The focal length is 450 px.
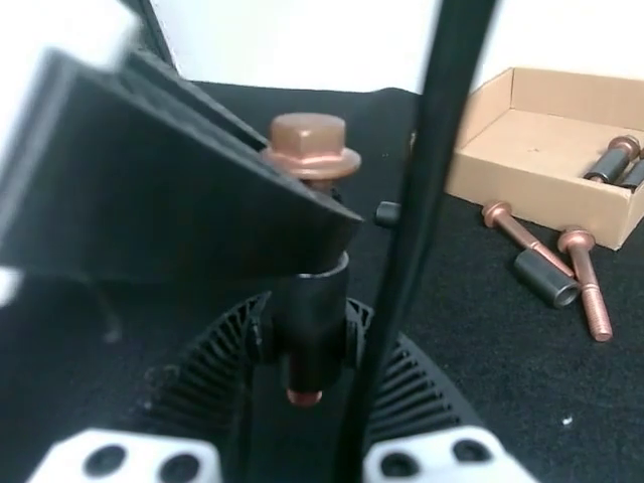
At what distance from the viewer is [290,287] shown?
105mm

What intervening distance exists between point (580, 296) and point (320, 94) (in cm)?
39.3

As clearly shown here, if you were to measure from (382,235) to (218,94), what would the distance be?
0.408m

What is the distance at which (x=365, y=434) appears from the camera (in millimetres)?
83

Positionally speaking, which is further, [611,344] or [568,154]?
[568,154]

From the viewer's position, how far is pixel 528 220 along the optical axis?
0.953 feet

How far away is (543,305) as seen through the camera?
256 mm

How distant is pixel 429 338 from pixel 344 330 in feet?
0.485

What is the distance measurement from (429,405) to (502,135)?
0.340 meters

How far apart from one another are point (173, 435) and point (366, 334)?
0.167 ft

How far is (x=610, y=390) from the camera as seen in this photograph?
0.208m

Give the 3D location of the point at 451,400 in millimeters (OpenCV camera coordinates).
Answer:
(22, 31, 88)

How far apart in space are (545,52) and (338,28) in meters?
0.205

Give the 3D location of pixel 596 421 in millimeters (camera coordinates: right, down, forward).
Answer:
(114, 79, 200)

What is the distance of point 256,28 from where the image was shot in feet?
1.717

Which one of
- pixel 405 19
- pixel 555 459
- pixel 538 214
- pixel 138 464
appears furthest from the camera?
pixel 405 19

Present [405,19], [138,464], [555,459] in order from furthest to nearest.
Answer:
[405,19], [555,459], [138,464]

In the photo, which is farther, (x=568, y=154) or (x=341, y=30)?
(x=341, y=30)

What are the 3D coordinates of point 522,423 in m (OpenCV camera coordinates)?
(0.084, 0.082, 0.206)

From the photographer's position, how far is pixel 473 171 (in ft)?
0.966

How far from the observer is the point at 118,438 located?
0.075 m

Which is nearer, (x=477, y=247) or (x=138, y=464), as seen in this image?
(x=138, y=464)

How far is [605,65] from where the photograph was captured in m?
0.373
